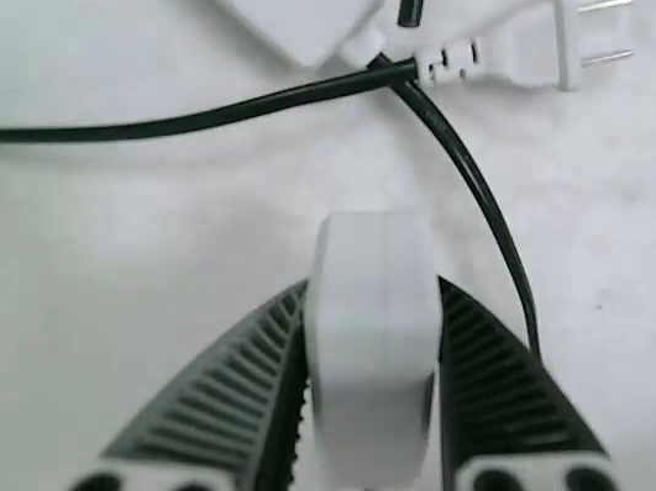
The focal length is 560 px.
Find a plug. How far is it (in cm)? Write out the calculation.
Position in the image: (531, 49)
Edges: (523, 86), (526, 4)
Size in pixels = sqrt((526 - 523)**2 + (86 - 4)**2) = 82 px
Physical size ~ 2.0 cm
Depth = focal length * physical size / size in pixels = 560 * 2.0 / 82 = 13.7 cm
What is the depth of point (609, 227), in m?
0.173
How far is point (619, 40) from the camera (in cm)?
14.6
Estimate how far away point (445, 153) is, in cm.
15.9
